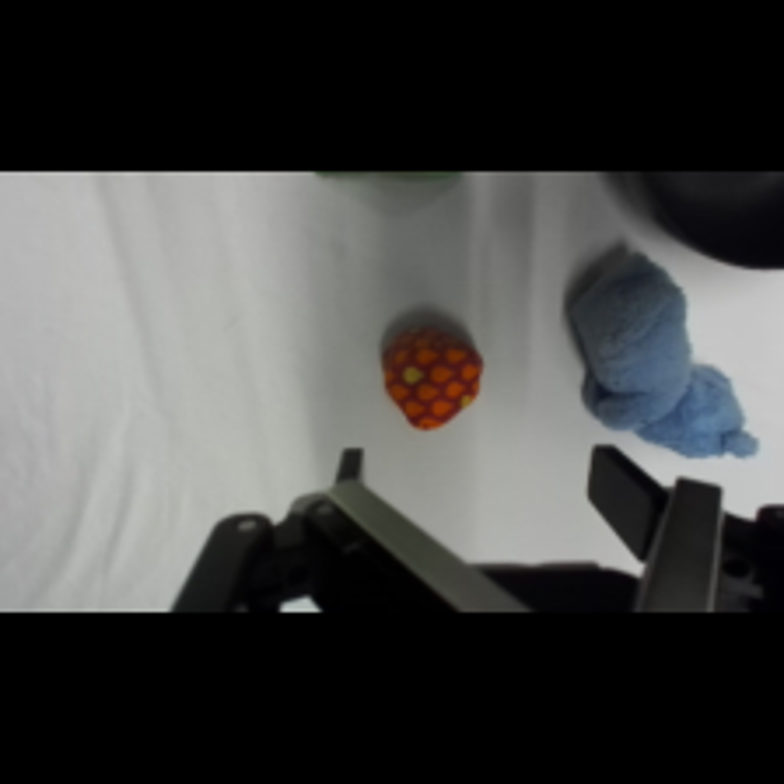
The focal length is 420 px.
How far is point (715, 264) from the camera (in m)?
0.30
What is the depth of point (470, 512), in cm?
36.7
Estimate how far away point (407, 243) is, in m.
0.29
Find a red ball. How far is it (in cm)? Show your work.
Pixel: (432, 379)
Edges: (393, 337), (463, 407)
Apparent span = √((463 - 393)² + (407 - 337)²) = 99 px
True span ≈ 6.9 cm
Distance from the camera = focal length × true span / apparent span = 420 × 6.9 / 99 = 29.3 cm
